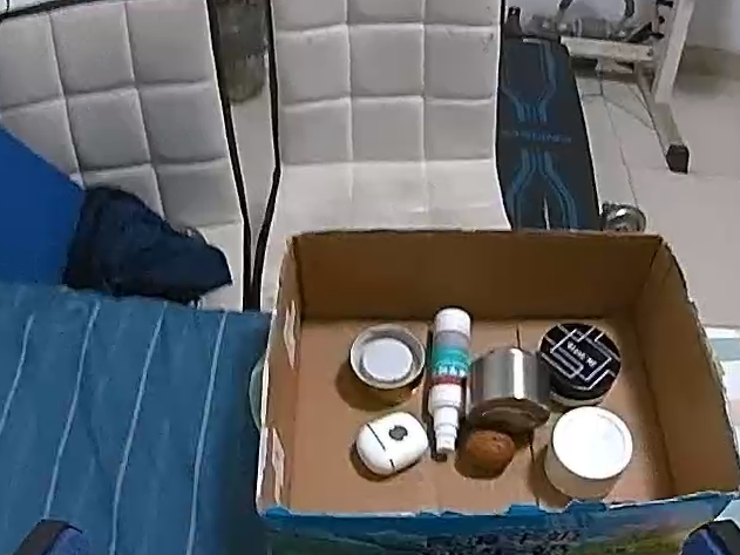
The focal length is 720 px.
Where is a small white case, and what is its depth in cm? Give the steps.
Location: (387, 441)
Edge pixels: (356, 457), (426, 431)
Apparent span = √((426 − 356)² + (457 − 431)²) = 75 px
Physical span ≈ 5.8 cm
Distance from the camera = focal length × physical span ÷ apparent span = 720 × 5.8 ÷ 75 = 55.7 cm
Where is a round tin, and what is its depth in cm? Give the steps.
Location: (387, 358)
Edge pixels: (347, 358), (423, 358)
Apparent span = 423 − 347 = 76 px
Physical span ≈ 6.3 cm
Distance from the camera = focal length × physical span ÷ apparent span = 720 × 6.3 ÷ 76 = 59.7 cm
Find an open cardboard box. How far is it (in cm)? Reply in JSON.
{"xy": [696, 373], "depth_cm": 52.2}
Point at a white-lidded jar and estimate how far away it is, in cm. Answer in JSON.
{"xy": [588, 446], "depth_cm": 52.7}
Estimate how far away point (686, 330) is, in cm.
54.1
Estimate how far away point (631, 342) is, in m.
0.635
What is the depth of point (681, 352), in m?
0.545
